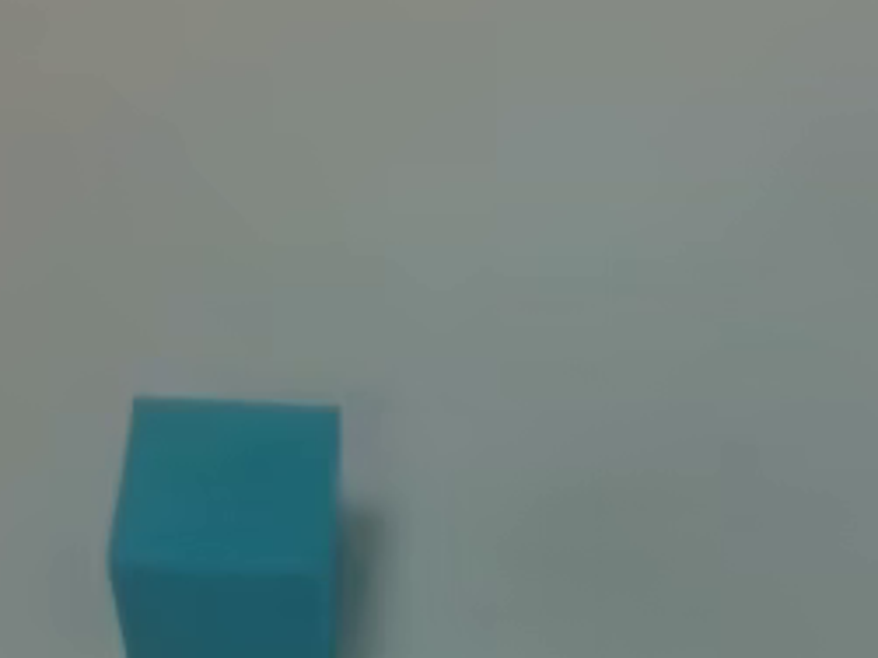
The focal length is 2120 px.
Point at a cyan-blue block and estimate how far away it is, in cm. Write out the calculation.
Location: (229, 505)
Endpoints: (113, 537), (341, 546)
Apparent size = √((341 - 113)² + (546 - 537)²) = 228 px
Real size ≈ 4.2 cm
Distance from the camera = focal length × real size / apparent size = 2120 × 4.2 / 228 = 39.1 cm
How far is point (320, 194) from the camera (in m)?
0.505
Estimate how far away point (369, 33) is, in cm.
54.2
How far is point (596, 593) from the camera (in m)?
0.437
